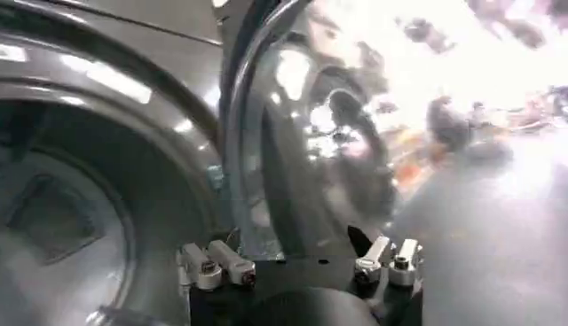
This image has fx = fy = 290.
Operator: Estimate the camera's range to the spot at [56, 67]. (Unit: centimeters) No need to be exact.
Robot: 33 centimeters.
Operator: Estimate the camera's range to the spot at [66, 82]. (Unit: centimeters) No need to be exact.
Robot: 33 centimeters.
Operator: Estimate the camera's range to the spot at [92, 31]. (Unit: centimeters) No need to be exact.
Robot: 36 centimeters.
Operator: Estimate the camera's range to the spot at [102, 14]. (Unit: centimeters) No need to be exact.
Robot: 37 centimeters.
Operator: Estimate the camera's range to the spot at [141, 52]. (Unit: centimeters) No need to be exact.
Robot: 41 centimeters.
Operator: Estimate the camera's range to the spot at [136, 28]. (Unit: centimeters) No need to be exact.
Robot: 41 centimeters.
